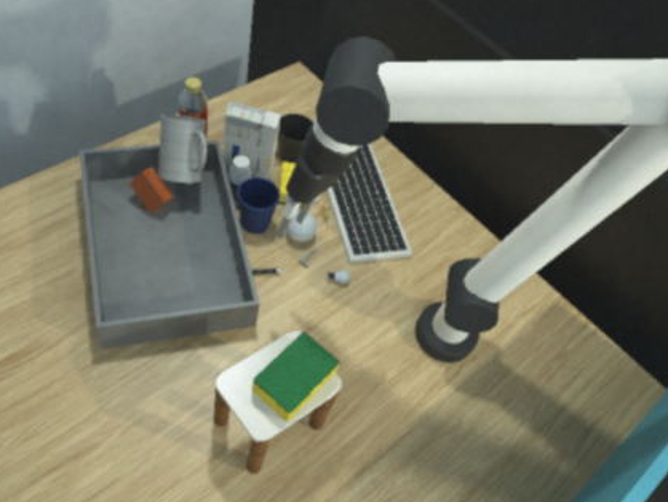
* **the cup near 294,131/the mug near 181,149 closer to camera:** mug
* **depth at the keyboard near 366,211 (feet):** 4
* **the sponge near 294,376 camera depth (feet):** 3
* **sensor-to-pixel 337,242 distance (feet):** 4
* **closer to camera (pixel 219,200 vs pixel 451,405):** pixel 451,405
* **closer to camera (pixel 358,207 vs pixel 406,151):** pixel 358,207
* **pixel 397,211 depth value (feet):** 4
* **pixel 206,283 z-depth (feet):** 4
